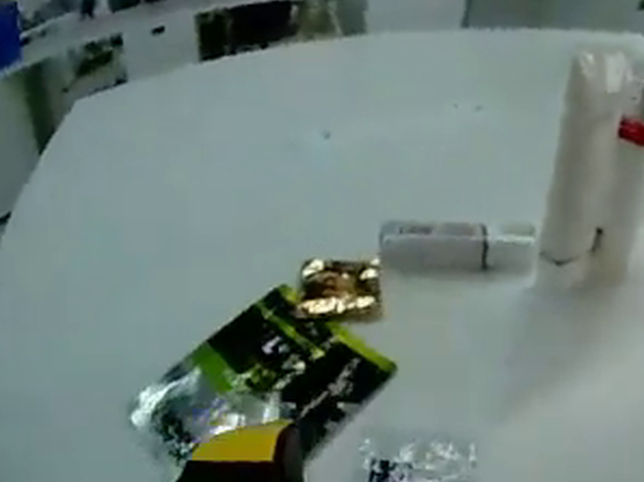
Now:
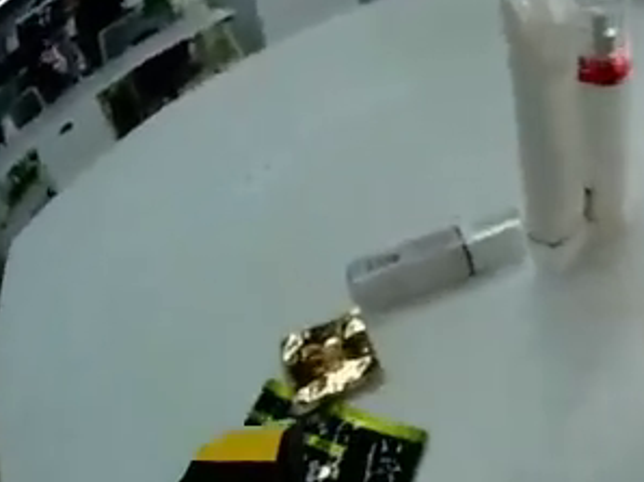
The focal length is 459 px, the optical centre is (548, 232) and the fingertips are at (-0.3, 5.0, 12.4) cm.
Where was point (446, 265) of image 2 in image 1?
[465, 251]
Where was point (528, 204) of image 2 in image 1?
[545, 226]
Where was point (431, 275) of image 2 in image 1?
[450, 255]
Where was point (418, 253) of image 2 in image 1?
[446, 234]
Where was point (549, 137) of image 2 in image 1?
[579, 177]
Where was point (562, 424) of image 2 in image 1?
[517, 402]
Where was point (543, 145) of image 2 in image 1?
[573, 174]
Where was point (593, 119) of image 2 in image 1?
[620, 173]
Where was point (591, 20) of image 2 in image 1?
[641, 90]
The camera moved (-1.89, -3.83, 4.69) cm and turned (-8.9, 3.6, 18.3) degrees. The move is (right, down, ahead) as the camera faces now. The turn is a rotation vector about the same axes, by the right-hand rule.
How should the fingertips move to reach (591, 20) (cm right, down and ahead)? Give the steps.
In image 1: (641, 90)
Lens distortion: significant, but it mostly cancels in the depth
Without the rotation = (641, 90) rotated by (8.9, -3.6, -18.3) degrees = (553, -10)
Shift in x = 553 - 591 = -38 px
Pixels from centre = 553 - 548 = 5 px
Depth = (focal length * move right - pixels from centre * move ahead) / shift = (459 * (-1.89) - 5 * 4.69) / (-38) = (-867.51 - 23.45) / (-38) = -890.96 / (-38) = 23.4 cm
Right of the camera ≈ 2.4 cm
Down from the camera ≈ -11.7 cm
Offset = (right, down, depth) - fingertips = (2.4, -11.7, 23.4) - (-0.3, 5.0, 12.4) = (2.7, -16.7, 11.0) cm
Between the fingers? no
